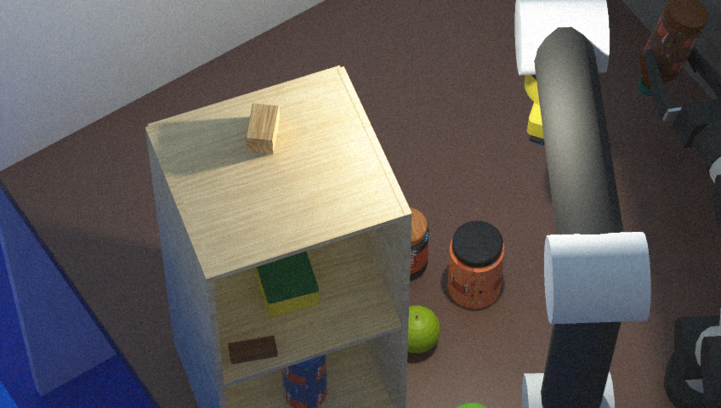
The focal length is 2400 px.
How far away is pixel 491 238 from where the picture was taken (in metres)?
3.301

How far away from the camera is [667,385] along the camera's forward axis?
329.3cm

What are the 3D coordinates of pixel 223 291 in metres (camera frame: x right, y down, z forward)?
(-0.176, 0.113, 3.088)

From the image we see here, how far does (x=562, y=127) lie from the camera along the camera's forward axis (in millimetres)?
2893

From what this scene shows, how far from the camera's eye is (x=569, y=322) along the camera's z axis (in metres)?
2.741

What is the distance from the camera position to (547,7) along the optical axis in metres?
3.034

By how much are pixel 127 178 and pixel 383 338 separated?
0.524m

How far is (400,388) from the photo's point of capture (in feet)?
10.494

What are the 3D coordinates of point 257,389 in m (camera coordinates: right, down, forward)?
(-0.142, 0.255, 3.305)

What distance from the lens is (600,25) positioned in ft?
9.923

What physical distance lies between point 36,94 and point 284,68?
39.8 cm

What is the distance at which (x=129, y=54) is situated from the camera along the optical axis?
137.29 inches

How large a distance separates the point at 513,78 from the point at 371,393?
1.906 ft

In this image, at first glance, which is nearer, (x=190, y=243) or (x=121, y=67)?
(x=190, y=243)

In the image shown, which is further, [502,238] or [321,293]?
[502,238]

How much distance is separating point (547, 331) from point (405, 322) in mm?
371

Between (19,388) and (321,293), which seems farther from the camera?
(19,388)
